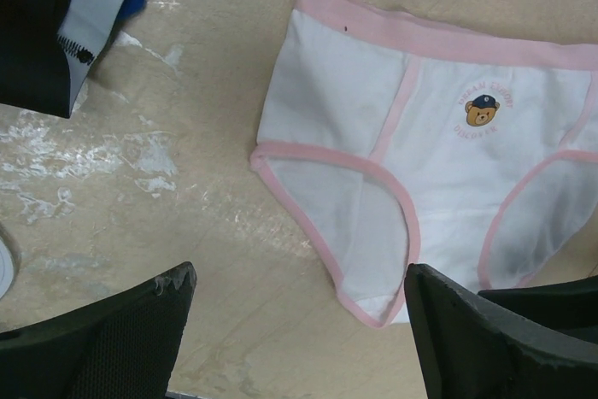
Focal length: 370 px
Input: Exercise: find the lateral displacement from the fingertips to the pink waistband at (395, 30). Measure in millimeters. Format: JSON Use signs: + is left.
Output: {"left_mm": -47}
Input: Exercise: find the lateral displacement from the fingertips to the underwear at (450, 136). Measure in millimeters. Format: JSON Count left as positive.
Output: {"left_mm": -91}
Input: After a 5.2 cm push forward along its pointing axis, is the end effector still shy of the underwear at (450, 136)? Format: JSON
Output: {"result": true}
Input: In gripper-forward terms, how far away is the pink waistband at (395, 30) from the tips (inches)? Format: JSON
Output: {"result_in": 5.2}
